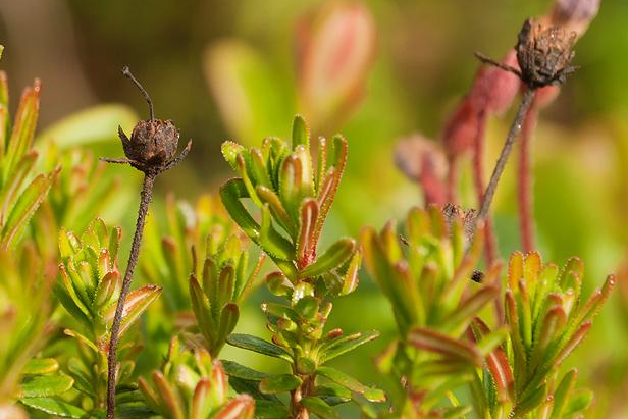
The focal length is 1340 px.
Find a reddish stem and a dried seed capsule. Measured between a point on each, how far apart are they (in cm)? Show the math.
Reddish stem: at (482, 189), depth ≈ 10.5 cm
Dried seed capsule: at (544, 53), depth ≈ 9.1 cm
Difference across the image ≈ 1.0 cm
Depth difference = 10.5 − 9.1 = 1.4 cm
Total distance = √(difference across the image² + depth difference²) = √(1.0² + 1.4²) = 1.7 cm
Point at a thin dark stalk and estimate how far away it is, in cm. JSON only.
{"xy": [117, 328], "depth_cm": 8.5}
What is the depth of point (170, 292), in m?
0.104
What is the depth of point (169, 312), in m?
0.104
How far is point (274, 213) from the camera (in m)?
0.085
